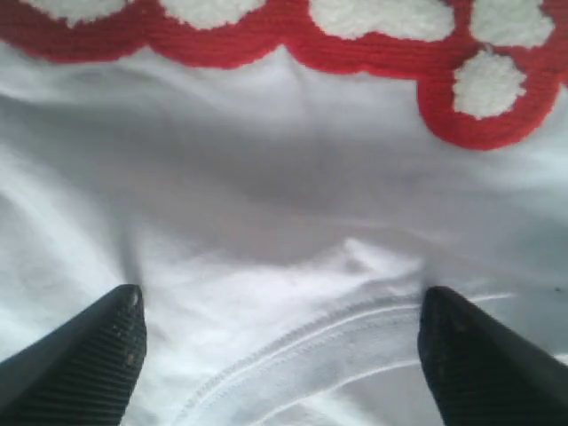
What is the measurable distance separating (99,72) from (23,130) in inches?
0.97

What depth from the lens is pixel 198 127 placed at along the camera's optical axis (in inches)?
4.64

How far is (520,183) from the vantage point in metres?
0.125

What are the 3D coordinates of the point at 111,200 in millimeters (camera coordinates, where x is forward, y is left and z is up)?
(117, 45, -1)

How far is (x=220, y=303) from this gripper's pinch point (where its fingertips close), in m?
0.018

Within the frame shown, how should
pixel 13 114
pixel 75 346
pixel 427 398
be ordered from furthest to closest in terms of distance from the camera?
pixel 427 398
pixel 13 114
pixel 75 346

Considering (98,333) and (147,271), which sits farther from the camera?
(147,271)

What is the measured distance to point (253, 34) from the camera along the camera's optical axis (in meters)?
0.112

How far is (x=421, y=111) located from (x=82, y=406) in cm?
10.6

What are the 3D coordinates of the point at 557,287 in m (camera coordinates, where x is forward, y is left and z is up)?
(0.131, -0.082, -0.027)

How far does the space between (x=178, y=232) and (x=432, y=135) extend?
7.5 centimetres

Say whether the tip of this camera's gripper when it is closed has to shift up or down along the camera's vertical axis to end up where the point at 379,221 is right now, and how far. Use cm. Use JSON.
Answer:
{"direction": "up", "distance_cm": 2.5}

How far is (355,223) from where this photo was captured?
124 mm

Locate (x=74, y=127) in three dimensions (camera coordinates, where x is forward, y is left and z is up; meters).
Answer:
(0.115, 0.054, 0.018)

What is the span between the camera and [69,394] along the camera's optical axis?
0.080 m

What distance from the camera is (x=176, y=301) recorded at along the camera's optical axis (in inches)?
4.93

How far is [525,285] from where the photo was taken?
0.130 metres

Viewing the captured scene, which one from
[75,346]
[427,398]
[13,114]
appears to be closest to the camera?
[75,346]

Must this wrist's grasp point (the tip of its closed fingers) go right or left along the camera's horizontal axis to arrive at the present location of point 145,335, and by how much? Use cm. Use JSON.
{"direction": "left", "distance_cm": 3.7}

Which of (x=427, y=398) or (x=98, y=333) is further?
(x=427, y=398)

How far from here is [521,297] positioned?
13.1 cm

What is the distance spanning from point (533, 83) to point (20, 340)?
15.9cm

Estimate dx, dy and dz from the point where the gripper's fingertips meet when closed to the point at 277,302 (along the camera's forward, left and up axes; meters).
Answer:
(0.007, 0.001, 0.001)

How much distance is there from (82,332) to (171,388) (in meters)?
0.058

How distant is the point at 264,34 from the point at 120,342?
83 mm

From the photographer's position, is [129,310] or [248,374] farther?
[248,374]

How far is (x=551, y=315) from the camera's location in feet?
0.428
